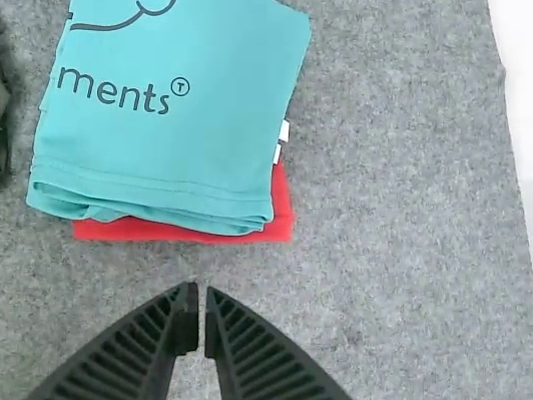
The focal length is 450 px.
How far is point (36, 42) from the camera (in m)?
0.29
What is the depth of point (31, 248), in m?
0.29
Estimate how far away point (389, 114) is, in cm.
37.1
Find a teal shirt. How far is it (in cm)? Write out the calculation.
Location: (172, 81)
Edges: (50, 80), (278, 127)
Size in pixels = sqrt((278 - 50)**2 + (127 - 80)**2) = 233 px
Physical size ~ 13.7 cm
Distance = focal length * physical size / size in pixels = 450 * 13.7 / 233 = 26.5 cm
